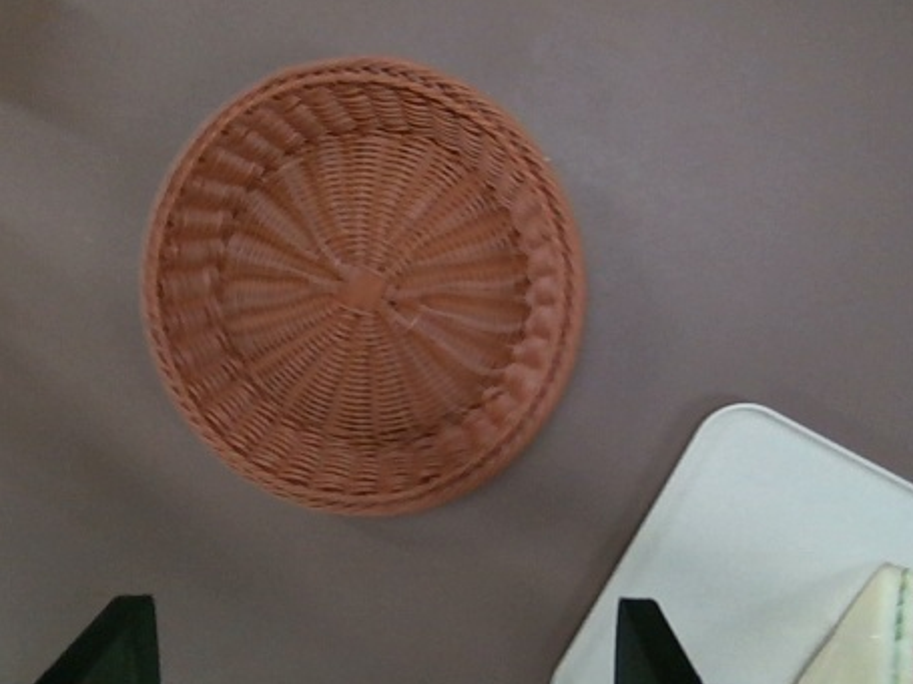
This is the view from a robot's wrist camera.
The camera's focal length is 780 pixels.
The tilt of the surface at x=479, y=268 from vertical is 88°.
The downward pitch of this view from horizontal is 81°.
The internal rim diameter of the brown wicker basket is 27.4 centimeters.
